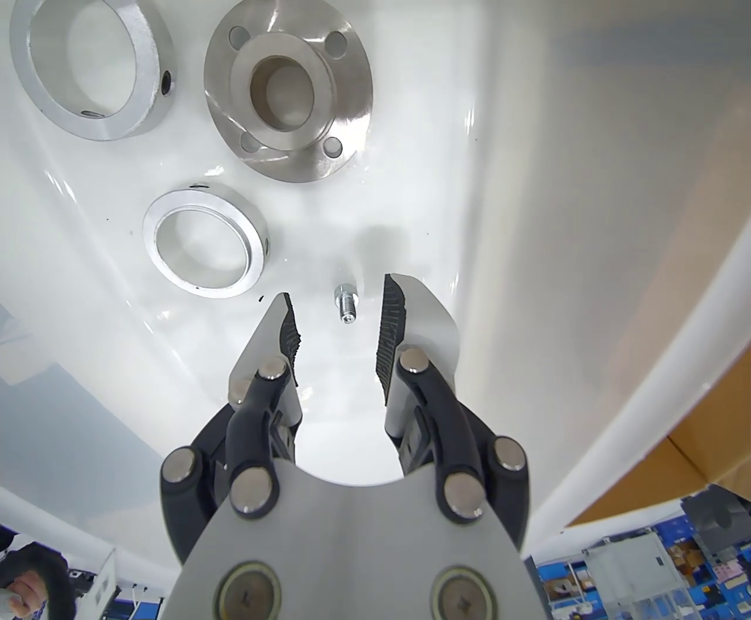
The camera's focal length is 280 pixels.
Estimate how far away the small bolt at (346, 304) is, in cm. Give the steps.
Real size ≈ 2.1 cm
Opposite edges: (346, 283), (346, 323)
Size in pixels = 323 - 283 = 40 px
Distance from the camera = focal length · real size / size in pixels = 280 · 2.1 / 40 = 14.7 cm
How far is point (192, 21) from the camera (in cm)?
8.2
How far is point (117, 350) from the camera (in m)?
0.169
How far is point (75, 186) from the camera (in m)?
0.111
